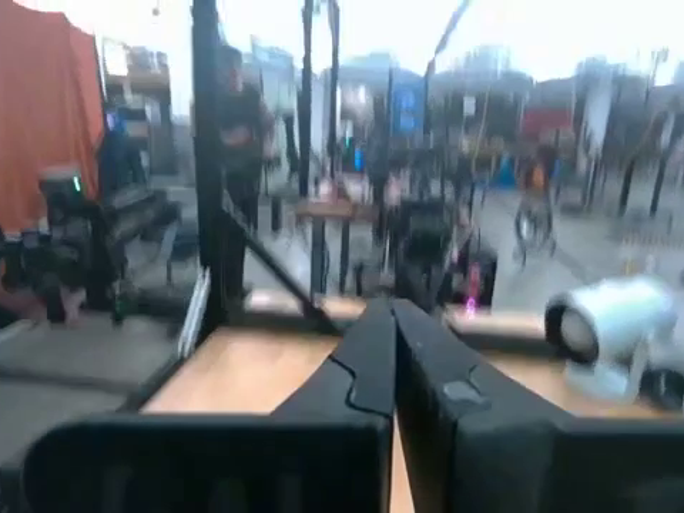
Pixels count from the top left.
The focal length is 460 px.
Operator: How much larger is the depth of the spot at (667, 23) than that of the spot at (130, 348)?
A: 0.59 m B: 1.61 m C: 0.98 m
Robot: B
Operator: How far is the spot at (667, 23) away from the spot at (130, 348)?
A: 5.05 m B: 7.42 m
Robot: A
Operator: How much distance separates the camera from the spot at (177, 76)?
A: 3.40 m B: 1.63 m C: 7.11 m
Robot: A
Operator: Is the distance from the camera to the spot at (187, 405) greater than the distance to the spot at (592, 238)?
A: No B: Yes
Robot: A
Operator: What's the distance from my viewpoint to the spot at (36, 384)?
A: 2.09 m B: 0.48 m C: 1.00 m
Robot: A
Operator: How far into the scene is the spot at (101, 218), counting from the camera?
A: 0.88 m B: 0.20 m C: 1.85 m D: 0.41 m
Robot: A
